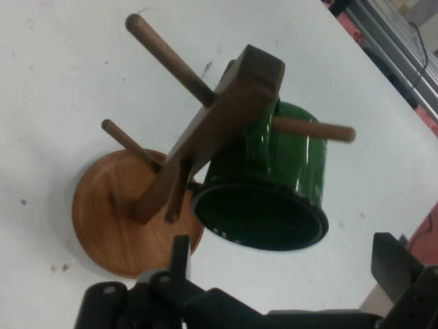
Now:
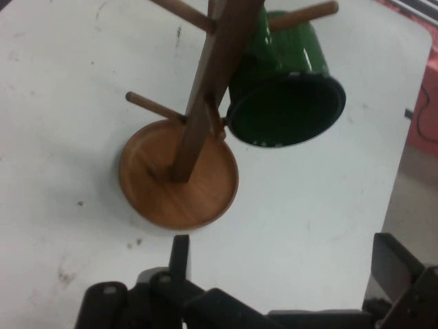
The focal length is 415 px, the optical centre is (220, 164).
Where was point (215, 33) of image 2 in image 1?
[210, 107]
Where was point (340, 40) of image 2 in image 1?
[365, 139]
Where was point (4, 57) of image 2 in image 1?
[20, 21]
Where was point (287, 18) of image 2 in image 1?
[295, 125]
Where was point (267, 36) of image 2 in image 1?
[264, 134]
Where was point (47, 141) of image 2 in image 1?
[21, 123]
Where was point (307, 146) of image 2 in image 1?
hidden
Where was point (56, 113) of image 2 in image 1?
[45, 98]
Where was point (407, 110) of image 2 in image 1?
[403, 236]
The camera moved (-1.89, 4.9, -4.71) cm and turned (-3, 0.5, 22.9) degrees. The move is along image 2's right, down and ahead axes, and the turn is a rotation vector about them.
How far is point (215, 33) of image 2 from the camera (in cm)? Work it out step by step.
Same point in image 1: (210, 107)
Lens distortion: small
Corrected for the turn = (210, 107) rotated by (3, -0.5, -22.9) degrees = (180, 94)
Parallax in y = 94 − 33 = 61 px
Pixels from centre = 94 − 164 = -70 px
Depth = (focal length × move down − pixels from centre × move ahead) / parallax = (415 × 4.9 − (-70) × (-4.71)) / 61 = (2033.5 − 329.7) / 61 = 1703.8 / 61 = 27.9 cm
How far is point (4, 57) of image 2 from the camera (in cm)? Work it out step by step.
Same point in image 1: (20, 21)
Lens distortion: small
Corrected for the turn = (20, 21) rotated by (3, -0.5, -22.9) degrees = (-32, 88)
Parallax in x = -32 − 4 = -36 px
Pixels from centre = -32 − 220 = -252 px
Depth = (focal length × move right − pixels from centre × move ahead) / parallax = (415 × (-1.89) − (-252) × (-4.71)) / (-36) = (-784.35 − 1186.92) / (-36) = -1971.27 / (-36) = 54.8 cm
